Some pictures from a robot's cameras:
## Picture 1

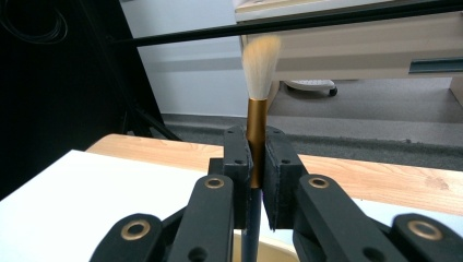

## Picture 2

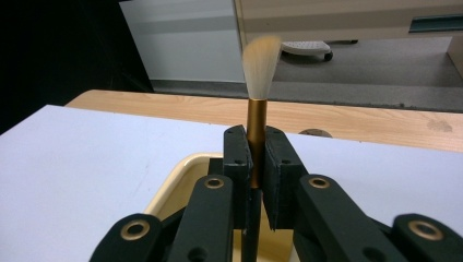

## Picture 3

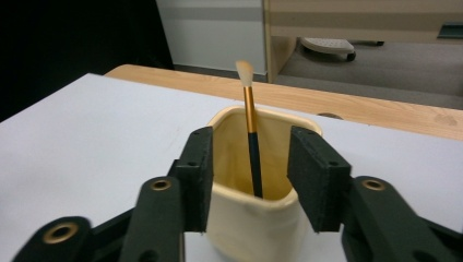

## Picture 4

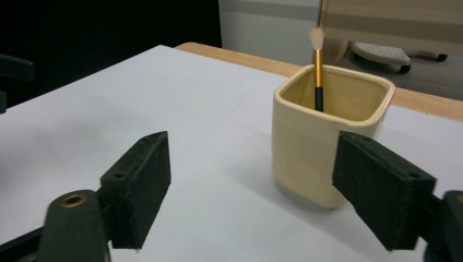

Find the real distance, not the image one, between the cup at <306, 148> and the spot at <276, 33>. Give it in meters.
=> 1.47
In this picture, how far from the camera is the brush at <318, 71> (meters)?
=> 0.23
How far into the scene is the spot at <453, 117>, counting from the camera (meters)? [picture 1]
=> 1.32
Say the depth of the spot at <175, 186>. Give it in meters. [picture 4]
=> 0.27
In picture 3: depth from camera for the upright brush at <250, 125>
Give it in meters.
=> 0.18
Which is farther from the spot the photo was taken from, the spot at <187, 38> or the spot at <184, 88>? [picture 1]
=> spot at <184, 88>
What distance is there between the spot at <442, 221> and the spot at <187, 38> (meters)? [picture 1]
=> 1.06
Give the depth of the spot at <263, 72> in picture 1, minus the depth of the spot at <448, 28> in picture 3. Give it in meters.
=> -0.92
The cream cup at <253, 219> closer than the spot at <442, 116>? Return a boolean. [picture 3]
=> True
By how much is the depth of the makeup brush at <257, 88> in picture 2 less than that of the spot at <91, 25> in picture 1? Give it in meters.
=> 1.16
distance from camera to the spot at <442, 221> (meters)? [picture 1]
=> 0.26
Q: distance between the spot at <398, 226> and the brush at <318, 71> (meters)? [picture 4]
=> 0.18
